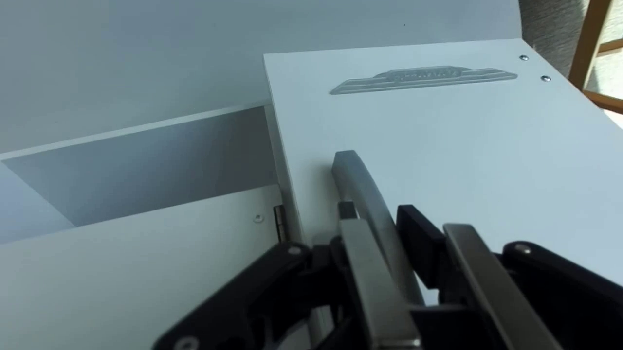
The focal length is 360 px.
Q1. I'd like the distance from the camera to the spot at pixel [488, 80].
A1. Looks like 28.4 cm.

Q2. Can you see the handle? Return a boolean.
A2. true

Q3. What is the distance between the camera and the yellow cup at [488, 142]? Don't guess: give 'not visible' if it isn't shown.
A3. not visible

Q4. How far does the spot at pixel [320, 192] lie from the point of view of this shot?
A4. Roughly 20.7 cm.

